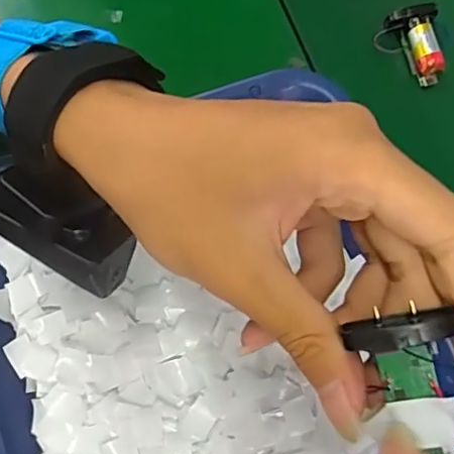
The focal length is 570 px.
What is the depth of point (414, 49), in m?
0.365
